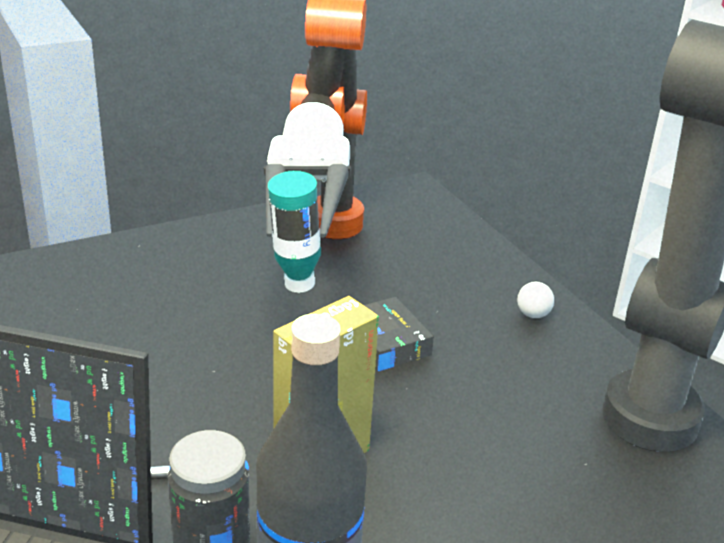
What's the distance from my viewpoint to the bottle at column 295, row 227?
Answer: ~90.3 cm
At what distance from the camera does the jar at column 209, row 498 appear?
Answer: ~75.4 cm
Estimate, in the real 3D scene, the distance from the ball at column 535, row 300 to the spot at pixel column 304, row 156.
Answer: ~32.0 cm
